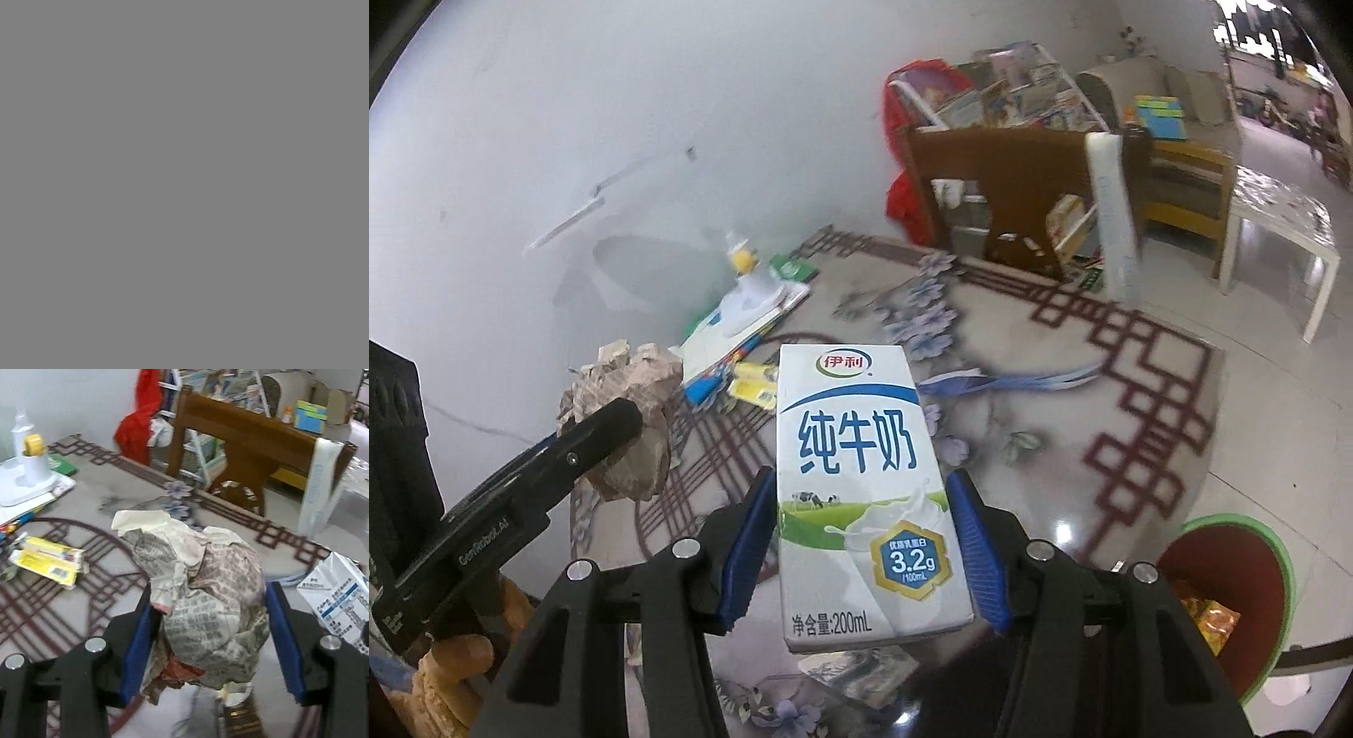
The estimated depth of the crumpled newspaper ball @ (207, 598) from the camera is 3.7 inches.
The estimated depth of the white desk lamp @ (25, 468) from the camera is 19.7 inches.
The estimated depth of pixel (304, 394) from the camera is 90.2 inches.
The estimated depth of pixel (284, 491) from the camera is 81.7 inches.
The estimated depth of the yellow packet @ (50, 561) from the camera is 16.0 inches.
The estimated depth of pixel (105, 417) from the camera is 35.2 inches.
